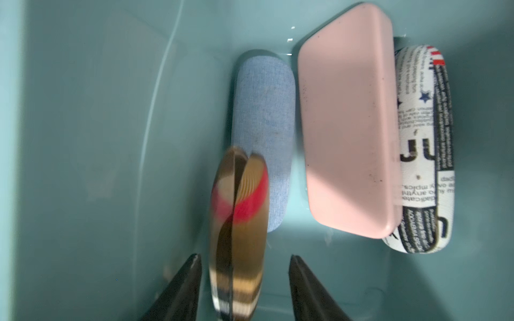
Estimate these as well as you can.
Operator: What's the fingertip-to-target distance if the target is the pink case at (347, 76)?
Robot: about 14.1 cm
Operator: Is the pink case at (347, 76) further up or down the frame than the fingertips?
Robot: up
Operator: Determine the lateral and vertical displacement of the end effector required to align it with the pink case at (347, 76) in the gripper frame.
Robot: right by 7.5 cm, up by 8.0 cm
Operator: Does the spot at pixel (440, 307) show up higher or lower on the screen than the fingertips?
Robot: lower
